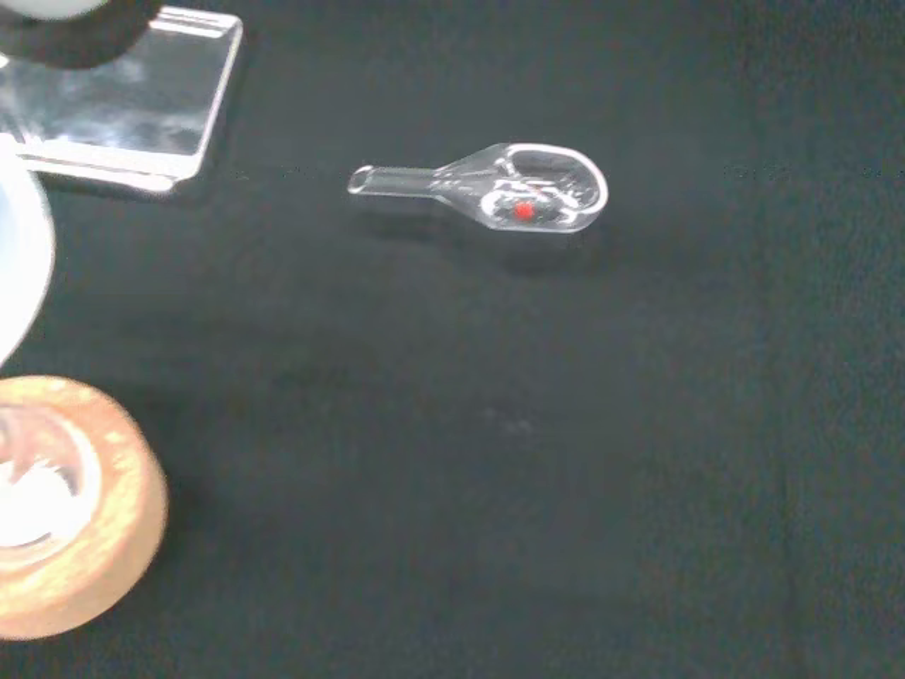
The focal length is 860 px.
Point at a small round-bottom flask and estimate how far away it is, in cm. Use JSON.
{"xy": [82, 491], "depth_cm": 26.6}
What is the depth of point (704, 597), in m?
0.303
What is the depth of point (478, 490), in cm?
31.3
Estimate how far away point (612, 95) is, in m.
0.417
